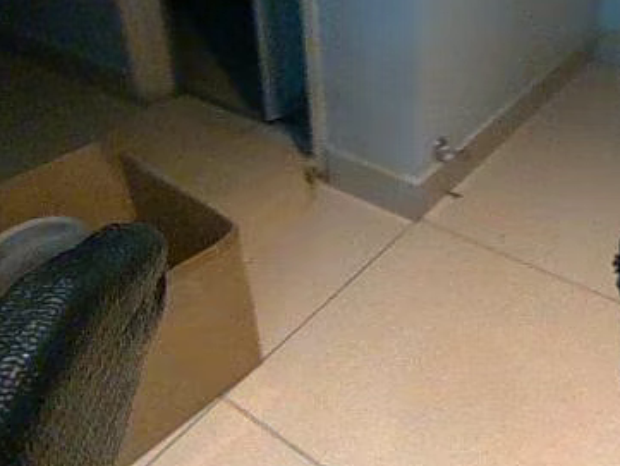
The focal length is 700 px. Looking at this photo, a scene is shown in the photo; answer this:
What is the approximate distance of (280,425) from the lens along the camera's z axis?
3.202ft

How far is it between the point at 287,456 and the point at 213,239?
0.30m

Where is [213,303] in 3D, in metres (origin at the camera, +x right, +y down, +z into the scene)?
(-0.127, 0.092, 0.943)

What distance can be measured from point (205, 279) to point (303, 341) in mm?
239

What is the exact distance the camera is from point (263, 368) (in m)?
1.06

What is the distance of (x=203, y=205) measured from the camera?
93.7 centimetres

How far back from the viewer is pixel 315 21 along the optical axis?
1.23 meters

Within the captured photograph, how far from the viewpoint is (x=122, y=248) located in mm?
88

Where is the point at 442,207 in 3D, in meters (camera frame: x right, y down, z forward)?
(0.250, -0.049, 1.303)

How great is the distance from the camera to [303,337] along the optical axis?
1093 mm

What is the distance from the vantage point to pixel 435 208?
4.272ft

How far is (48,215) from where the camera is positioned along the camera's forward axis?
1.10m

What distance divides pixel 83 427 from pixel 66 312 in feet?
0.04

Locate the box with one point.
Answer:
[196,336]
